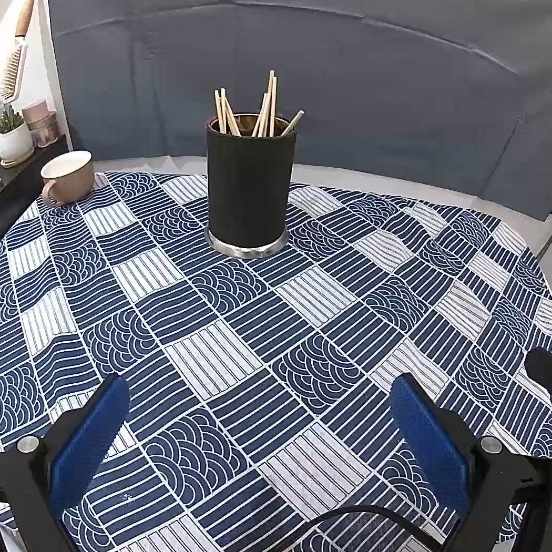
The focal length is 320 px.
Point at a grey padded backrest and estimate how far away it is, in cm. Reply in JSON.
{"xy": [338, 59], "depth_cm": 43.6}
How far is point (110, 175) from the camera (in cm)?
55.7
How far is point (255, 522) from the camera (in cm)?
21.3
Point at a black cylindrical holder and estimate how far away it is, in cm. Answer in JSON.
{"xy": [249, 191], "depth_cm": 36.0}
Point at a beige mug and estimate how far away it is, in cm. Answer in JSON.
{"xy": [68, 177], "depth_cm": 45.1}
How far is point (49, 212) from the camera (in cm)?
48.2
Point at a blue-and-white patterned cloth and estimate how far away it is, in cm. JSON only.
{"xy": [207, 343], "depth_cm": 33.2}
